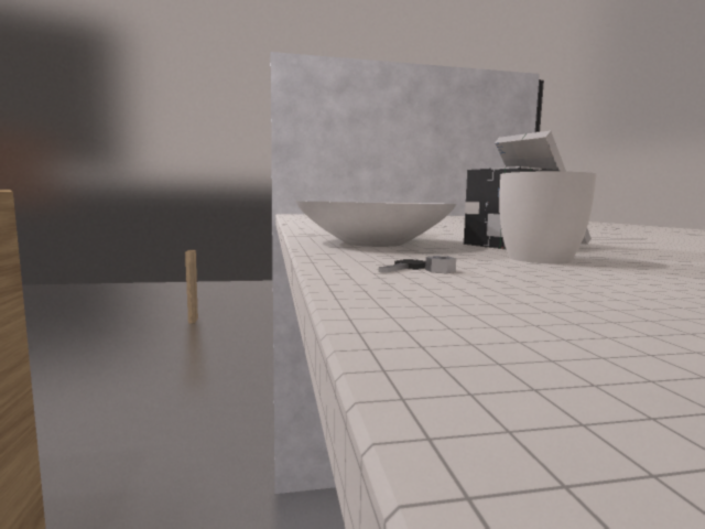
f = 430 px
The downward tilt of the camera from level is 9 deg.
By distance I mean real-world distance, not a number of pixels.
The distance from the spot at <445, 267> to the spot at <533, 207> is 9.1 centimetres.
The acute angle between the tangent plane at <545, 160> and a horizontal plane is 49 deg.
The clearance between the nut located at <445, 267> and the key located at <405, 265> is 0.4 centimetres.
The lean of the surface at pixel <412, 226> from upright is 53 deg.
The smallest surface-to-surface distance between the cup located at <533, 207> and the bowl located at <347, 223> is 4.8 centimetres.
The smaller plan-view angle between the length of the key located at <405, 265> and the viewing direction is 40 deg.
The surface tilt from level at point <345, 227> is 36 deg.
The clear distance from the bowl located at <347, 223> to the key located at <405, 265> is 7.0 centimetres.
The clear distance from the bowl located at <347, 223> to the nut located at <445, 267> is 8.6 centimetres.
